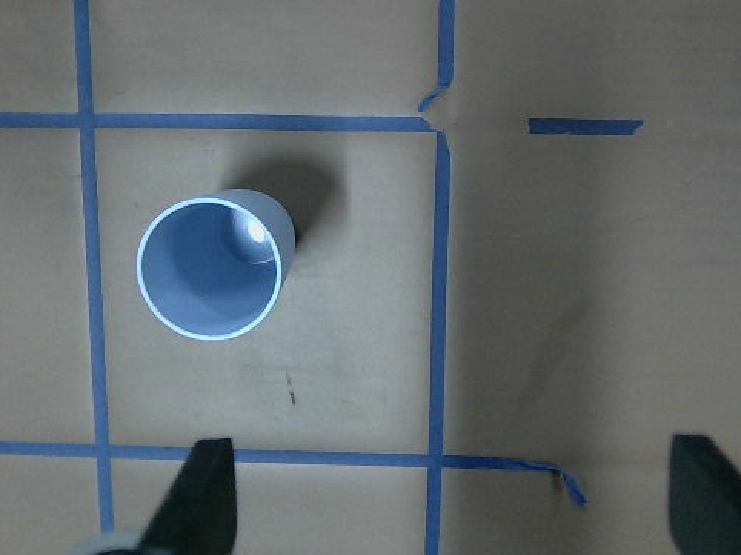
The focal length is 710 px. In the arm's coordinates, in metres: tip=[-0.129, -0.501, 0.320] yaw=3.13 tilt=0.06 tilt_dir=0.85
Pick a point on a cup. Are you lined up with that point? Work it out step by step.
Cup: pixel (217, 254)
Spot straight below the gripper: (436, 203)
Gap right in the picture ≈ -0.149 m
Gap up in the picture ≈ -0.033 m
Picture right, in the arm's axes = (cos(yaw), sin(yaw)) = (cos(3.13), sin(3.13)) = (-1.000, 0.012)
Picture up, in the arm's axes = (-sin(yaw), cos(yaw)) = (-0.012, -1.000)
Move = gap right × picture right + gap up × picture up = -0.149 × (-1.000, 0.012) + (-0.033) × (-0.012, -1.000) = (0.149, 0.031) m
New position = tip + move = (-0.129, -0.501) + (0.149, 0.031) = (0.020, -0.470) m
Distance to move = √(0.149² + 0.031²) = 0.152 m
Lined up (within 0.02 m)? 0.152 ≥ 0.02, so no
